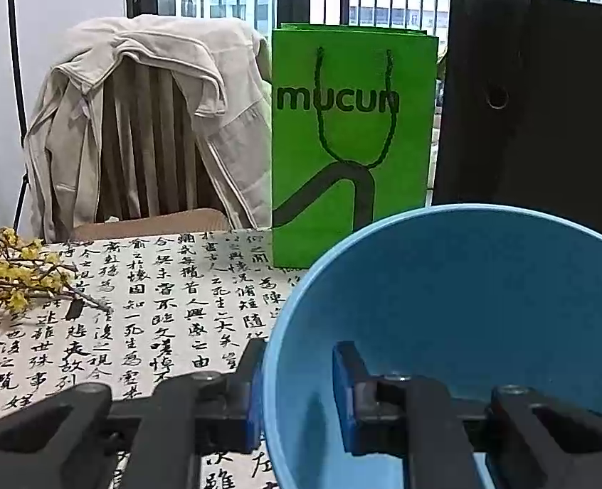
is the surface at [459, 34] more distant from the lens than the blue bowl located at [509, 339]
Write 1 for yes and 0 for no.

1

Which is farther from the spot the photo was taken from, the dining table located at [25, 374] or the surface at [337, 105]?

the surface at [337, 105]

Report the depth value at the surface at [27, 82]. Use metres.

1.592 metres

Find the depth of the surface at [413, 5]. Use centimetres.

371.8 centimetres

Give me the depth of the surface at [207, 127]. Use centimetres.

123.8 centimetres

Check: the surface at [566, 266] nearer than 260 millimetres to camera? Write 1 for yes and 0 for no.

1

